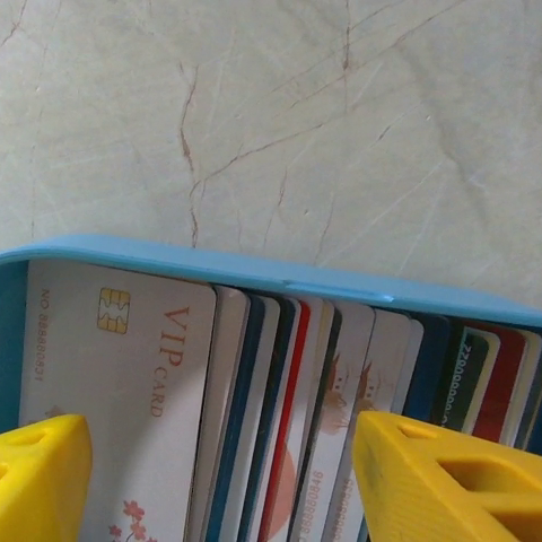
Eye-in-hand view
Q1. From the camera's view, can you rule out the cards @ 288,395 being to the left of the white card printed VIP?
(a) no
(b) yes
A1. (b)

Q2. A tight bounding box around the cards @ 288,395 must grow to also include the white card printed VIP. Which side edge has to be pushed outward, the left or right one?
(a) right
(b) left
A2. (b)

